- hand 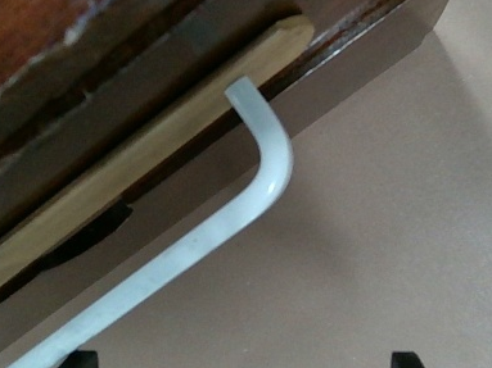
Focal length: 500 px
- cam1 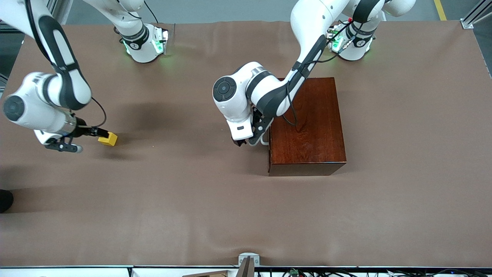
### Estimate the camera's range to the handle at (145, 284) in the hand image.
13.2 cm

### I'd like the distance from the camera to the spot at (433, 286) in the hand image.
26.4 cm

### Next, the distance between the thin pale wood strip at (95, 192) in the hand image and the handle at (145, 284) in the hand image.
2.8 cm

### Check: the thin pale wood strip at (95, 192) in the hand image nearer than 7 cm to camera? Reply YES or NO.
NO

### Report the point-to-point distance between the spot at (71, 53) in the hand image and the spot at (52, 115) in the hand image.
1.8 cm

